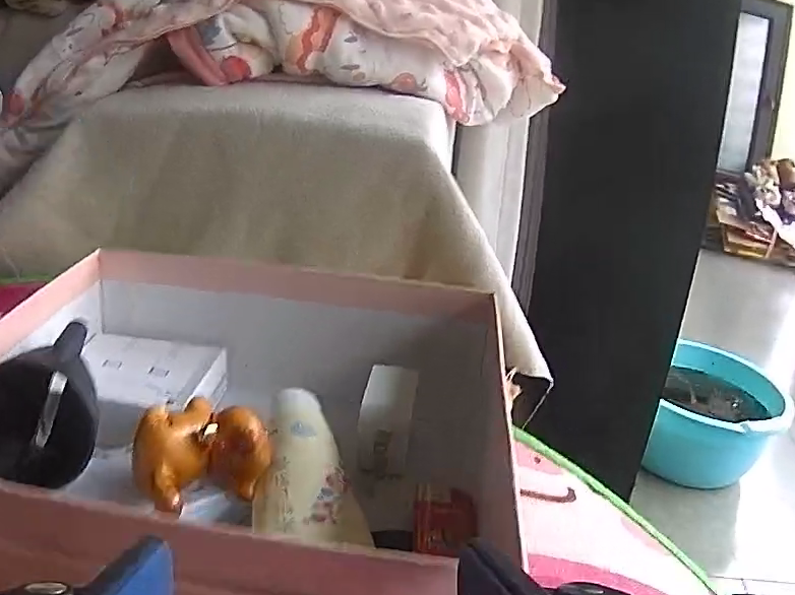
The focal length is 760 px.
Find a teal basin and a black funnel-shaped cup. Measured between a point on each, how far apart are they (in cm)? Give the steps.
Teal basin: pixel (718, 431), depth ≈ 116.7 cm
Black funnel-shaped cup: pixel (32, 424), depth ≈ 24.2 cm
Difference in the image plane ≈ 79.6 cm
Depth difference = 116.7 − 24.2 = 92.5 cm
Total distance = √(difference in the image plane² + depth difference²) = √(79.6² + 92.5²) = 122.0 cm
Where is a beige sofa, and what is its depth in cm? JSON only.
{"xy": [250, 185], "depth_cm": 47.1}
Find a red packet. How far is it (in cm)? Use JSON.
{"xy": [444, 521], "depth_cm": 26.9}
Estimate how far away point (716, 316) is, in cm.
212.9
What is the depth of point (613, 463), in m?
1.137
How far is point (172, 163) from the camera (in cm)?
47.6
